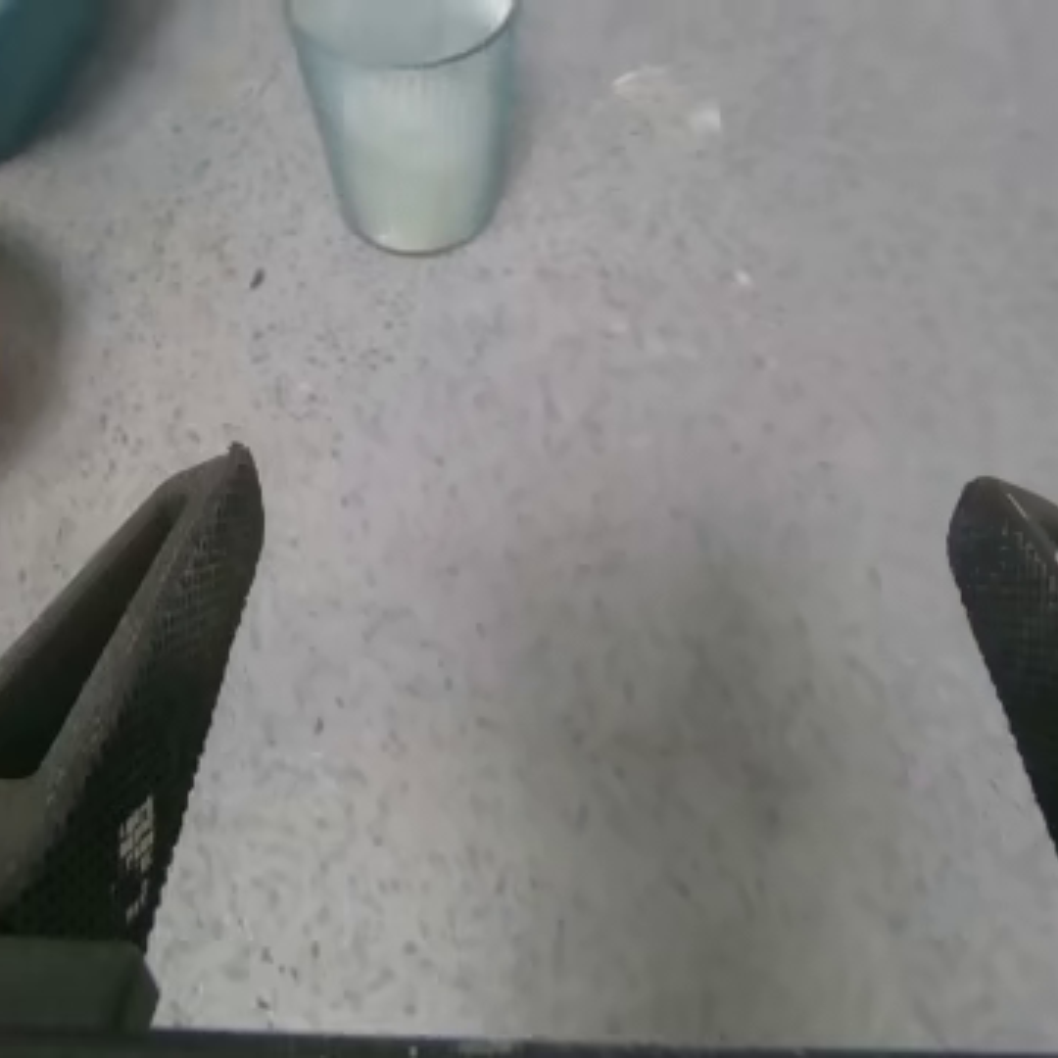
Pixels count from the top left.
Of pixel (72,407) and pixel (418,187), pixel (418,187) is higher.
